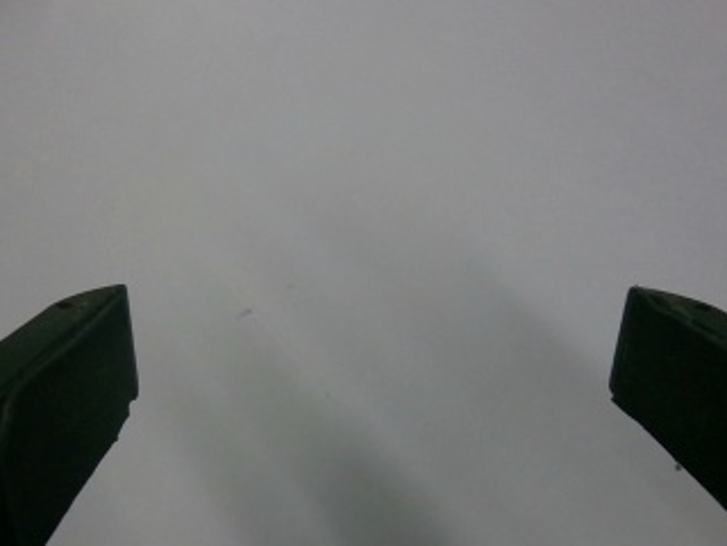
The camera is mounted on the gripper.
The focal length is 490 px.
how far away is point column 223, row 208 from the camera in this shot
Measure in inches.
around 7.8 in
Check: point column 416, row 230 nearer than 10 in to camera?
yes
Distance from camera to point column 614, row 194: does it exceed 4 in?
yes
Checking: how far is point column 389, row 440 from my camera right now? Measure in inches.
around 6.2 in
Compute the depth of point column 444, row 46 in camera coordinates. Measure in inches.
around 9.8 in
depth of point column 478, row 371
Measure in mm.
around 170 mm
